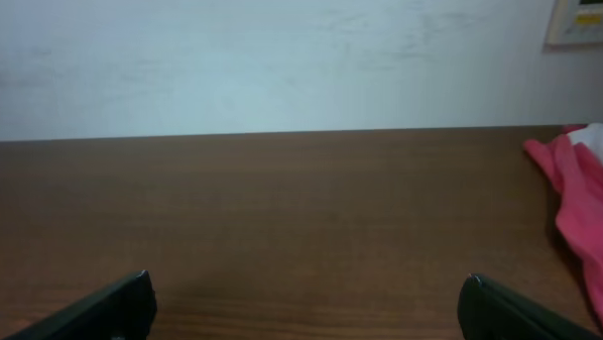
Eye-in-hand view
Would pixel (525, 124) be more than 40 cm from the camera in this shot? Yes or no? Yes
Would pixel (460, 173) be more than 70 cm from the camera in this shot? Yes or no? No
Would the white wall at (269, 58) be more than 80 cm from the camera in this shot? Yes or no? No
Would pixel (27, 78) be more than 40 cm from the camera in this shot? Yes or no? Yes
